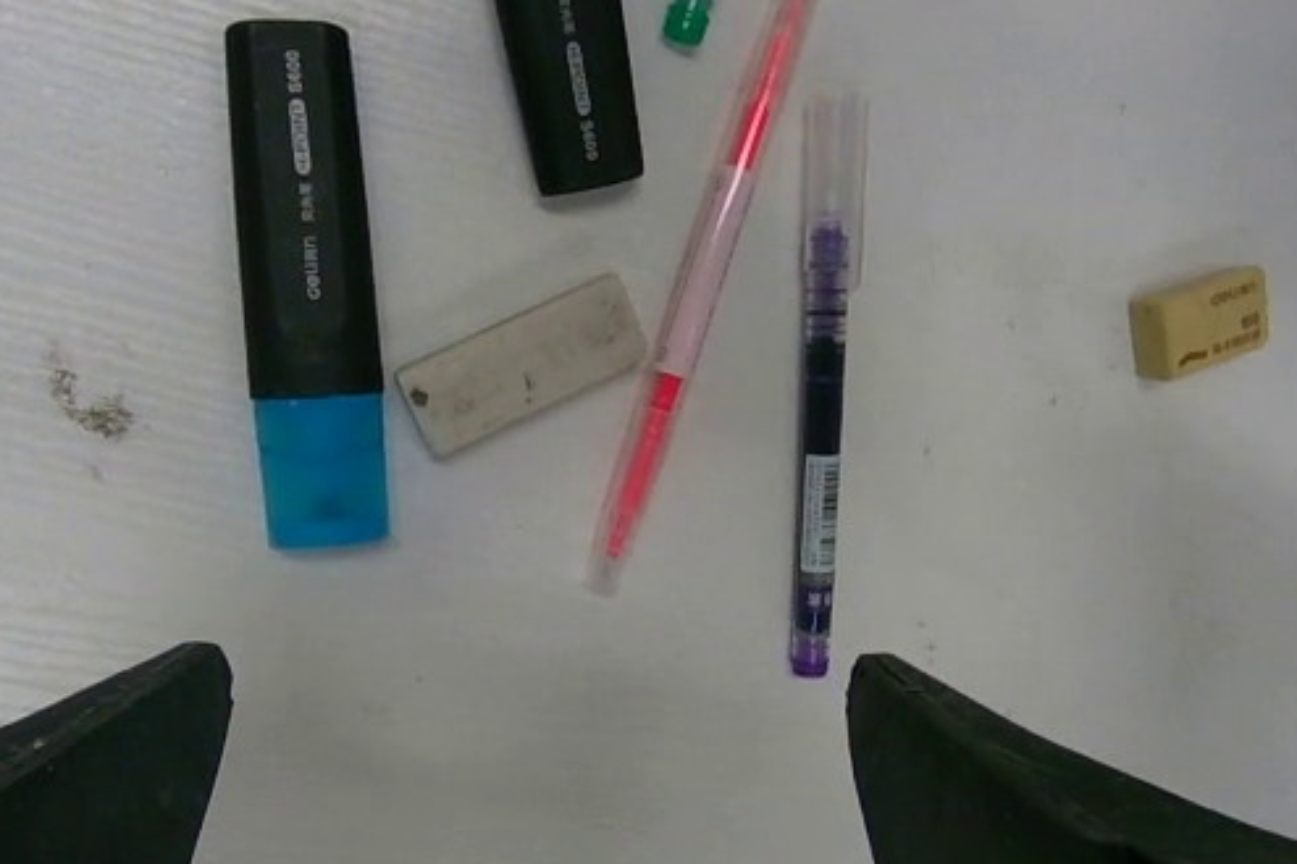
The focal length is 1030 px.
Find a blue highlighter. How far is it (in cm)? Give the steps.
Pixel: (303, 214)
Endpoints: (284, 21), (331, 547)
Apparent size = √((331 − 284)² + (547 − 21)²) = 528 px
Actual size ≈ 10.4 cm
Depth = focal length × actual size / apparent size = 1030 × 10.4 / 528 = 20.3 cm
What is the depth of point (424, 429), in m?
0.22
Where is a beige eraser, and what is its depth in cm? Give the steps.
Pixel: (1201, 324)
Endpoints: (1135, 344), (1266, 305)
Apparent size = √((1266 − 1135)² + (344 − 305)²) = 137 px
Actual size ≈ 3.5 cm
Depth = focal length × actual size / apparent size = 1030 × 3.5 / 137 = 26.3 cm
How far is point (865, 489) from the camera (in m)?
0.26
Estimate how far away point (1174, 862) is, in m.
0.07
